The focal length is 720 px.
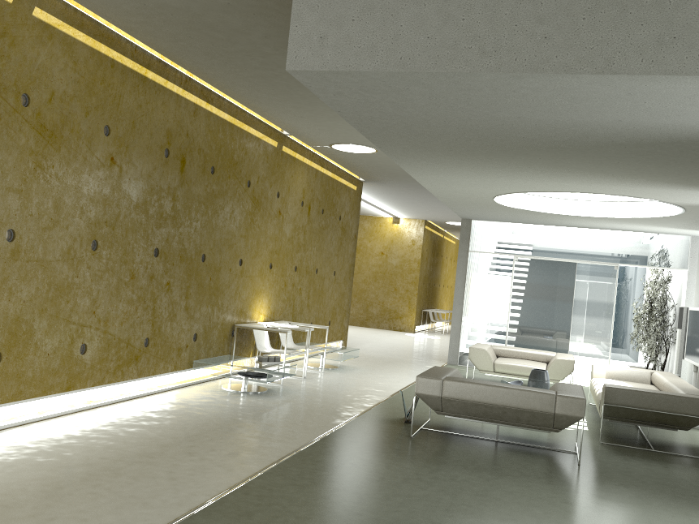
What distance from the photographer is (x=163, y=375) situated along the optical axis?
7.58 m

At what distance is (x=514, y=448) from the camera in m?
6.53

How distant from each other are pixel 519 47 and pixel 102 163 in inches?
146

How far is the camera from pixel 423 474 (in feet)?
17.4

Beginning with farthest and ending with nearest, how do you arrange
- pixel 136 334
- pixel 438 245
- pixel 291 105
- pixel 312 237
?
1. pixel 438 245
2. pixel 312 237
3. pixel 291 105
4. pixel 136 334

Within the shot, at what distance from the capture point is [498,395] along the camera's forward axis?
632cm

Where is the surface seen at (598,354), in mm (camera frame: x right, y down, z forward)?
(4334, 1617, 12550)

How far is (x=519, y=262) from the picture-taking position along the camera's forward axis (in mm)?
12994

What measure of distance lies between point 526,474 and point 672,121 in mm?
2843

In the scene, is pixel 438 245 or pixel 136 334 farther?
pixel 438 245

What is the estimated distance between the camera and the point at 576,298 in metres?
12.7

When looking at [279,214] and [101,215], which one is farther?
[279,214]

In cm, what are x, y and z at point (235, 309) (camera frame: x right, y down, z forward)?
(-144, 60, 905)

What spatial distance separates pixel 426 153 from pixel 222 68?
7.13ft

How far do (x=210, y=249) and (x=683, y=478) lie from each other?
530 cm

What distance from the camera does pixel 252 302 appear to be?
9.55 meters

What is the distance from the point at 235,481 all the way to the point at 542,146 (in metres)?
3.79

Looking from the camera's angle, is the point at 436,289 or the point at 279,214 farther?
the point at 436,289

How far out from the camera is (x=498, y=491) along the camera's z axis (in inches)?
199

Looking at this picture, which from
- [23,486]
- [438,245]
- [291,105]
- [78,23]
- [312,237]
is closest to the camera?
[23,486]

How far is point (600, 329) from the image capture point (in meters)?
12.6

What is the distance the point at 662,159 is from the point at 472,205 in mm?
4906

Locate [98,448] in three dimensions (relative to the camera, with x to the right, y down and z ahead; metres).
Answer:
(-1.78, 1.33, 5.10)
